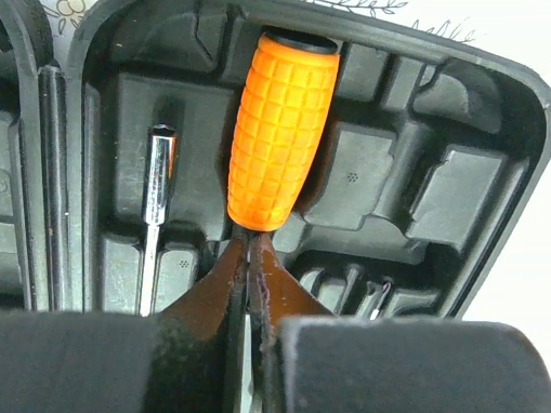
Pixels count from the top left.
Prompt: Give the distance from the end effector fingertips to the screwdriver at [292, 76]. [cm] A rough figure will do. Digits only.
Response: 7

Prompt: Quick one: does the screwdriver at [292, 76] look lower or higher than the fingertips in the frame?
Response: higher

